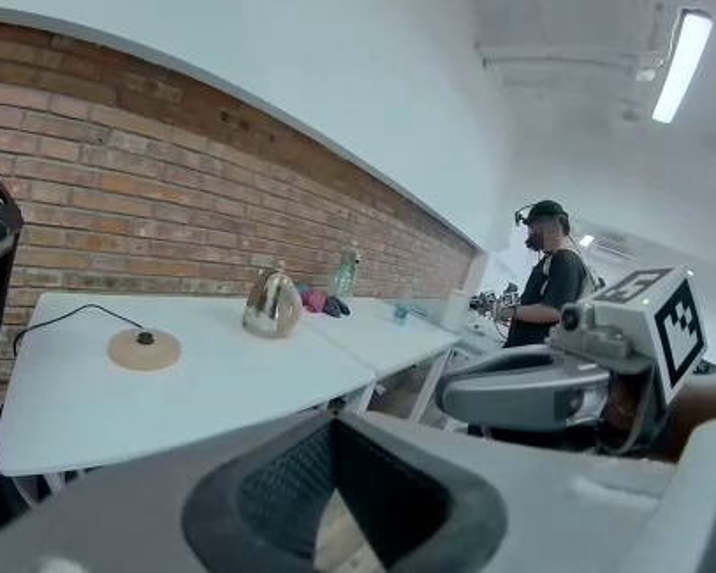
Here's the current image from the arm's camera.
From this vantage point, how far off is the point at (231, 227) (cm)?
88.1 centimetres
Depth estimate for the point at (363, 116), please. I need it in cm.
100.9 centimetres
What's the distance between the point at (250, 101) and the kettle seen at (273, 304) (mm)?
654 millimetres
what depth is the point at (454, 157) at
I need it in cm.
178.1 centimetres
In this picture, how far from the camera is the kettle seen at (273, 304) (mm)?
753 millimetres
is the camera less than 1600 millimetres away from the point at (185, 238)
yes
